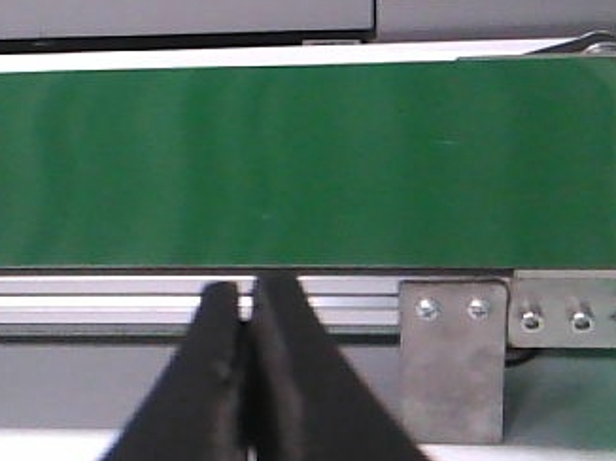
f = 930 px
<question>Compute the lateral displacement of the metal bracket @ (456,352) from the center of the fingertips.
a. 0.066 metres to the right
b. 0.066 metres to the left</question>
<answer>a. 0.066 metres to the right</answer>
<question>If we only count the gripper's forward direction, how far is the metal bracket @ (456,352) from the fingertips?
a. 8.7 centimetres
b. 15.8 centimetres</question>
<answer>b. 15.8 centimetres</answer>
